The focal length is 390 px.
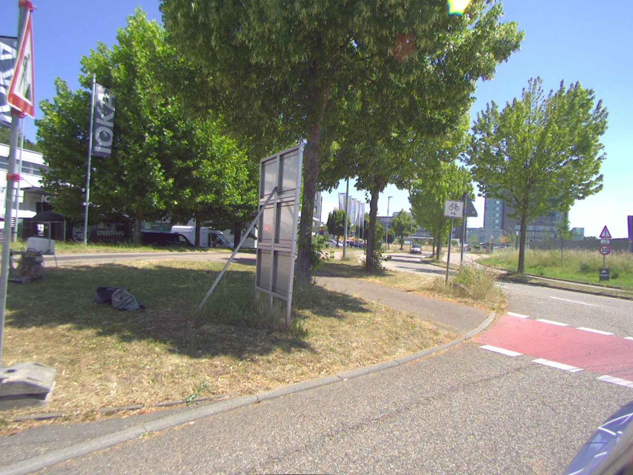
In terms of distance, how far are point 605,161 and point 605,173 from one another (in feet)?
11.1

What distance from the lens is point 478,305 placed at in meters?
9.00

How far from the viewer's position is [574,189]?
18.7 meters

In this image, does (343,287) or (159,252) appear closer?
(343,287)

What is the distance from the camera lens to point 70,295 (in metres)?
6.44

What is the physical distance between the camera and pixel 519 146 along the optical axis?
1988 cm

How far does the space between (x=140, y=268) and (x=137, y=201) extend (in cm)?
705

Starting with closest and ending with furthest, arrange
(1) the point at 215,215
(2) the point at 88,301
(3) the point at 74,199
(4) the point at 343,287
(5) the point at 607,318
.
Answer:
(2) the point at 88,301 → (5) the point at 607,318 → (4) the point at 343,287 → (3) the point at 74,199 → (1) the point at 215,215

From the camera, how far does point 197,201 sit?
1721 cm

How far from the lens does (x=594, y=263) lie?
27.6m

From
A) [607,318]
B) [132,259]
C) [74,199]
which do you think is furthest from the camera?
[74,199]

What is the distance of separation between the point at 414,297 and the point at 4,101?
8386 mm

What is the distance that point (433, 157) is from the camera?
1414 centimetres

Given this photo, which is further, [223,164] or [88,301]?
[223,164]

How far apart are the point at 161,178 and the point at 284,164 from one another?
1535 centimetres

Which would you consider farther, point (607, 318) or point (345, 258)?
point (345, 258)

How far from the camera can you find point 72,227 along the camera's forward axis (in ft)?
59.5

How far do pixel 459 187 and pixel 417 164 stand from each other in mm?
17710

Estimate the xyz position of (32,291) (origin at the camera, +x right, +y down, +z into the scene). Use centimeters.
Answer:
(-489, 90, 651)

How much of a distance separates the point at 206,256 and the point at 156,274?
6379mm

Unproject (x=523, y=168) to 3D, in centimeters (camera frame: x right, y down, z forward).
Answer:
(988, -317, 1938)

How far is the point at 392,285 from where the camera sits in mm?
11117

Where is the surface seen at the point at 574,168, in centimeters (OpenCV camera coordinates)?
(1280, -331, 2027)
